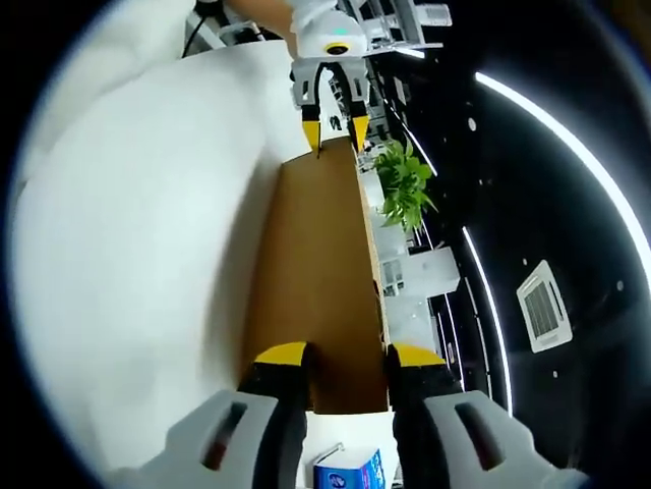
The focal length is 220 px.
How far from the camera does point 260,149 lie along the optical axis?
0.228m

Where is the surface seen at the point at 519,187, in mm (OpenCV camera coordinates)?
(2318, -795, 2010)

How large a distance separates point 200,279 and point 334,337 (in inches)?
3.68

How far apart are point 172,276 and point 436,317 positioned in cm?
683.8

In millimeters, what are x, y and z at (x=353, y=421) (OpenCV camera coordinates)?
(20, 310, 293)

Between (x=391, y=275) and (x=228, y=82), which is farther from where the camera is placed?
(x=391, y=275)

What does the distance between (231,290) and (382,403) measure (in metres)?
0.128

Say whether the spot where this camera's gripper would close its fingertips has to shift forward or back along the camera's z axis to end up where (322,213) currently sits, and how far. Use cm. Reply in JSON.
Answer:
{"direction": "forward", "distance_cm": 5.3}

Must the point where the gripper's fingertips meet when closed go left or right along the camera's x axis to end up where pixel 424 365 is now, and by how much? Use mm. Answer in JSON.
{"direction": "right", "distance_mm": 26}

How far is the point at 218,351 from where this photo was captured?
4.45 inches

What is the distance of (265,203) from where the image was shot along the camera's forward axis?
220mm

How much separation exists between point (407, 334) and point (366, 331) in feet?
3.693

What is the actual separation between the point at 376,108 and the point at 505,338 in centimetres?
637.2

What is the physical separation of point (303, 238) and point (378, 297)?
8.0cm

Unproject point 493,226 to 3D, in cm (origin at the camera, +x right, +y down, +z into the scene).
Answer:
(252.7, -36.7, 291.8)

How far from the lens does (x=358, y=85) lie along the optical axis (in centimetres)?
20.7

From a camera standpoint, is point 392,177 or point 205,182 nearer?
point 205,182

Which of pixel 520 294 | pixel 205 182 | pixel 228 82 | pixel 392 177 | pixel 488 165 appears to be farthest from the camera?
pixel 488 165

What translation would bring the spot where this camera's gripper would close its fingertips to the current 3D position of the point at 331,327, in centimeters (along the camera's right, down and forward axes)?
(-1.8, -0.9, -0.8)

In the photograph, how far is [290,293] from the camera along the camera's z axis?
0.145 m

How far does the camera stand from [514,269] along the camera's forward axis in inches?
97.85

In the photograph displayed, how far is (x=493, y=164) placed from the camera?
2.427 metres

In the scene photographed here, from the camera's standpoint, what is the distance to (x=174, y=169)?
10.5cm

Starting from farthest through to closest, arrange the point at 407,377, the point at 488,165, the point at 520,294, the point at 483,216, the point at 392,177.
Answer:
1. the point at 483,216
2. the point at 488,165
3. the point at 520,294
4. the point at 392,177
5. the point at 407,377

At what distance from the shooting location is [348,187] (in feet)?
0.622

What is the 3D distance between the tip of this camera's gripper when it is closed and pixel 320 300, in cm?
3.4

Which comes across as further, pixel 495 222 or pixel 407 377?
pixel 495 222
